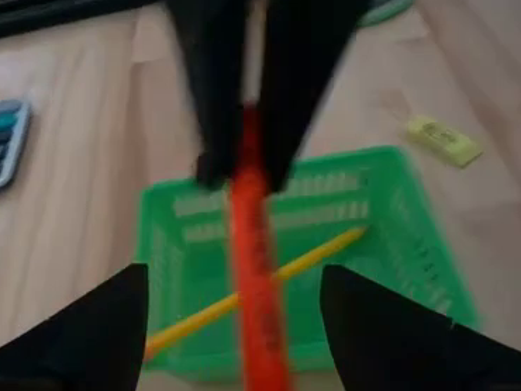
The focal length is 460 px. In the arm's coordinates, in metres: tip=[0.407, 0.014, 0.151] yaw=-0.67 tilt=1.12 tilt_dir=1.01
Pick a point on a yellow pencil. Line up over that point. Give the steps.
Yellow pencil: pixel (307, 259)
Where the gripper would land: (243, 290)
Offset right in the picture ≈ 0.024 m
Offset up in the picture ≈ 0.099 m
Picture right, in the arm's axes = (cos(yaw), sin(yaw)) = (cos(-0.67), sin(-0.67)) = (0.784, -0.621)
Picture up, in the arm's axes = (-sin(yaw), cos(yaw)) = (0.621, 0.784)
Move = offset right × picture right + offset up × picture up = 0.024 × (0.784, -0.621) + 0.099 × (0.621, 0.784) = (0.080, 0.063) m
Target = tip + move = (0.407, 0.014) + (0.080, 0.063) = (0.487, 0.077) m
Distance to move = √(0.080² + 0.063²) = 0.102 m
Lined up before moving (within 0.02 m)? 0.102 ≥ 0.02, so no
